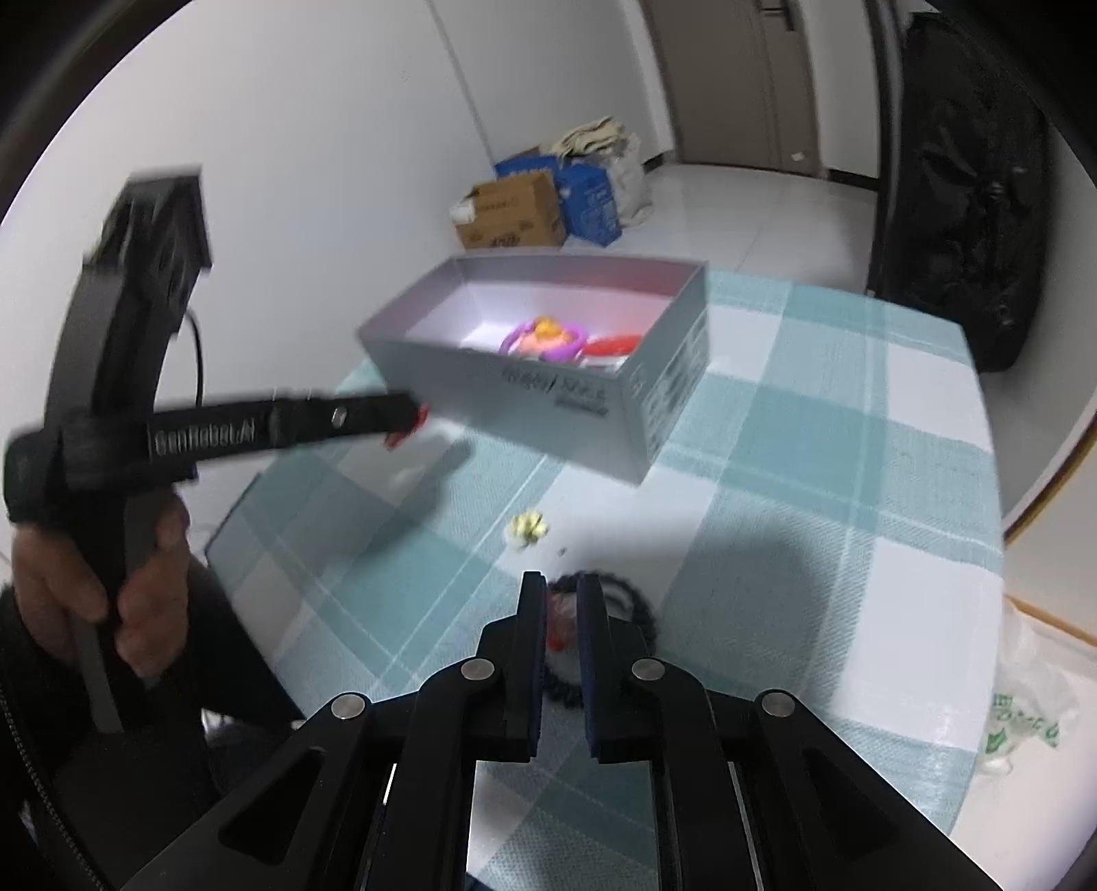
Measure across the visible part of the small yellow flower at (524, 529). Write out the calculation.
True span ≈ 1.9 cm
Edges: (506, 537), (544, 522)
Span in the image = sqrt((544 - 506)^2 + (537 - 522)^2) = 41 px
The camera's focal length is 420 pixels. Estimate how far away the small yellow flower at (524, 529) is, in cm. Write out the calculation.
Distance from the camera = focal length * true span / span in the image = 420 * 1.9 / 41 = 19.5 cm
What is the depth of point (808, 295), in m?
0.243
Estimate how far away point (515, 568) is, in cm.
17.4
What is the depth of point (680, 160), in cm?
187.8
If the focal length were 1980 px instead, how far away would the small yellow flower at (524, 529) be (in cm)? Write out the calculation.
Distance from the camera = focal length * true span / span in the image = 1980 * 1.9 / 41 = 91.8 cm
